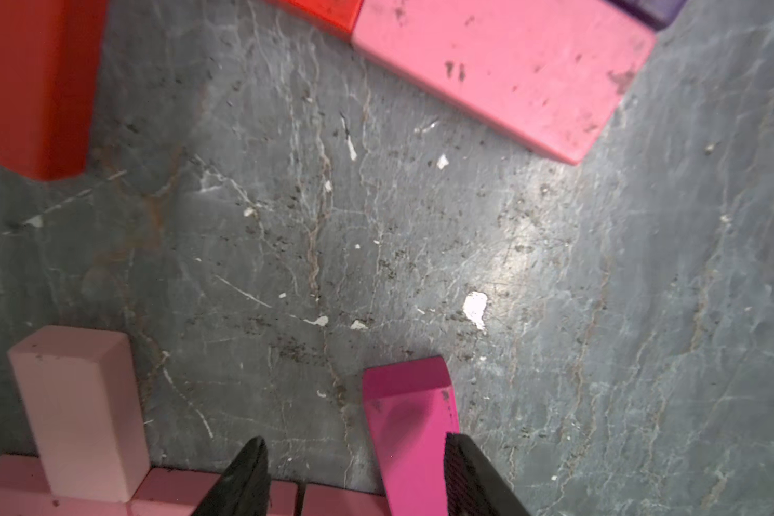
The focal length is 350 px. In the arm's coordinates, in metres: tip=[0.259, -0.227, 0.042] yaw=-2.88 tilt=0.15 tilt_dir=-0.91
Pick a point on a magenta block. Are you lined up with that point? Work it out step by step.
Magenta block: at (405, 428)
Going straight down, the gripper lands at: (361, 415)
Offset right in the picture ≈ 0.013 m
Offset up in the picture ≈ -0.005 m
Picture right, in the arm's axes = (cos(yaw), sin(yaw)) = (cos(-2.88), sin(-2.88)) = (-0.966, -0.259)
Picture up, in the arm's axes = (-sin(yaw), cos(yaw)) = (0.259, -0.966)
Move = offset right * picture right + offset up * picture up = 0.013 * (-0.966, -0.259) + (-0.005) * (0.259, -0.966) = (-0.014, 0.001) m
Target = tip + move = (0.259, -0.227) + (-0.014, 0.001) = (0.245, -0.226) m
Distance to move = sqrt((-0.014)^2 + 0.001^2) = 0.014 m
Lined up (within 0.02 m)? 0.014 < 0.02, so yes
